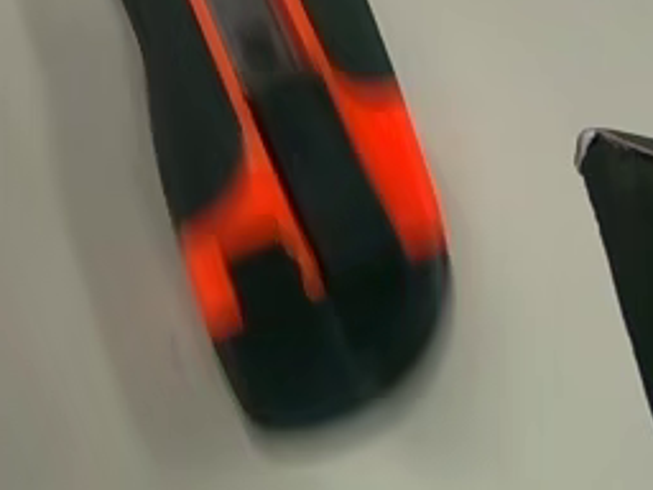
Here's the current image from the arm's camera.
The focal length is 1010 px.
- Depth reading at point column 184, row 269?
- 0.153 meters.
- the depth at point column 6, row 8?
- 0.153 meters.
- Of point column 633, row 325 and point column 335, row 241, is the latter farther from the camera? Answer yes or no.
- Yes.
